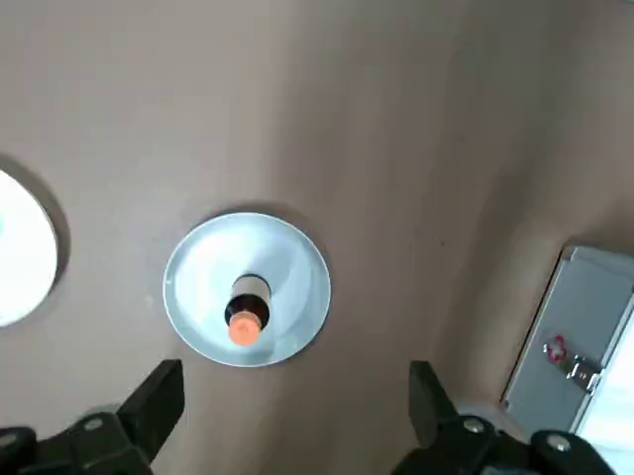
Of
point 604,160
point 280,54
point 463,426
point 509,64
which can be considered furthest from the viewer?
point 604,160

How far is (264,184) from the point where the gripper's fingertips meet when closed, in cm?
29.1

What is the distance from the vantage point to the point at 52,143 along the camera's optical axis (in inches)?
15.13

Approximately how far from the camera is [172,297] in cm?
42.7

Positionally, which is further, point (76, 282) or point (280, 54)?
point (76, 282)

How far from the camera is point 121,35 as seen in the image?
0.366 m

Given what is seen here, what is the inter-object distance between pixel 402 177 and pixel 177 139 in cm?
24.6

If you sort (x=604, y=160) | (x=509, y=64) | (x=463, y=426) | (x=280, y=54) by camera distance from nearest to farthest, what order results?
(x=463, y=426) < (x=280, y=54) < (x=509, y=64) < (x=604, y=160)

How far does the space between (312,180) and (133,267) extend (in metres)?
0.222

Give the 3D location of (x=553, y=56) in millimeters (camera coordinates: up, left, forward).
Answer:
(204, -257, 416)

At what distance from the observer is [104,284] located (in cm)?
42.7

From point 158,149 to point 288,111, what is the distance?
5.58 inches

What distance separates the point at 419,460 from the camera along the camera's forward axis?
77mm

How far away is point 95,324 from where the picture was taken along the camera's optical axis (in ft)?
1.437

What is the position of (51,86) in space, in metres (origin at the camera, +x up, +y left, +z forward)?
(0.153, 0.261, 0.371)

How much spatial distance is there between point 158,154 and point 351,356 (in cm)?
32.7

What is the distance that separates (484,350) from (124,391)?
46.0cm

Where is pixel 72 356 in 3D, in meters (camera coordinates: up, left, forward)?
(-0.133, 0.287, 0.445)

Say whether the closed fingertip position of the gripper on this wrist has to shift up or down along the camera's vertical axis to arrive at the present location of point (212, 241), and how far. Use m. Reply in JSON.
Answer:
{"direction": "up", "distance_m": 0.052}

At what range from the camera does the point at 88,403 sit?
46.3 cm

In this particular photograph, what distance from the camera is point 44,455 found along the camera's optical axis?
94 millimetres

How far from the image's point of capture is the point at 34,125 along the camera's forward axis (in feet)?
1.240

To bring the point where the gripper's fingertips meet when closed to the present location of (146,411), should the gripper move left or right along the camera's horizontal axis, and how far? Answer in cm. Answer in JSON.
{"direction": "left", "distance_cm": 4.2}

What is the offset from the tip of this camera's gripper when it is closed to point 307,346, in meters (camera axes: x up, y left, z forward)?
(-0.078, 0.006, 0.320)

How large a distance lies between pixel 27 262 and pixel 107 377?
0.527 feet

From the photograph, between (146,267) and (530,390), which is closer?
(146,267)

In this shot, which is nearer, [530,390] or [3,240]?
[3,240]
